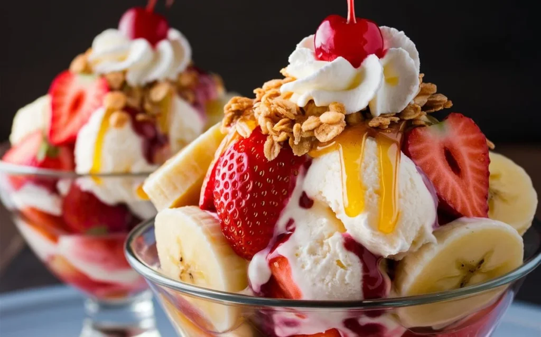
[request] Report the depth value at the vanilla ice cream scoop seen at <319, 254>.
[reply] 28.6 cm
[request] Compute the norm of the vector from the sliced banana round seen at <201, 260> to the sliced strawberry seen at <253, 193>.
[reply] 2.5 cm
[request] Please compute the straight-line distance between the whipped cream swirl seen at <358, 82> and the banana slice seen at <457, 268>.
[reply] 6.2 cm
[request] How far back from the lens is the banana slice seen at <457, 268>?
[reply] 28.8 cm
[request] If you stretched a string from the vanilla ice cream scoop seen at <319, 254> straight to the point at <330, 41>, how long would it be?
[reply] 6.5 cm
[request] Estimate how far the point at <351, 283> lies from the point at <358, 180> in the physical scene.
[reply] 2.8 cm
